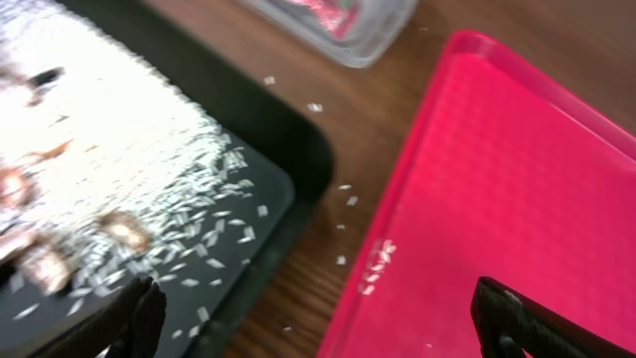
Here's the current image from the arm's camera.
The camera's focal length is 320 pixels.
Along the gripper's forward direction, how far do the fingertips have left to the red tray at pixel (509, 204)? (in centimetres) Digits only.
14.2

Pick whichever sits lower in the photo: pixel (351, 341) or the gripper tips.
pixel (351, 341)

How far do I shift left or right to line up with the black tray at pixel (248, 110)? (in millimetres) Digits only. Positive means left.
43

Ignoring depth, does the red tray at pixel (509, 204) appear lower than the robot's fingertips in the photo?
no

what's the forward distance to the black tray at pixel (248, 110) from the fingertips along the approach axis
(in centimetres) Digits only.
12.7

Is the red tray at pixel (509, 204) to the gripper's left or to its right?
right

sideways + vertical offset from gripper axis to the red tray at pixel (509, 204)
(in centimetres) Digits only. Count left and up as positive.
-14.5, -5.2

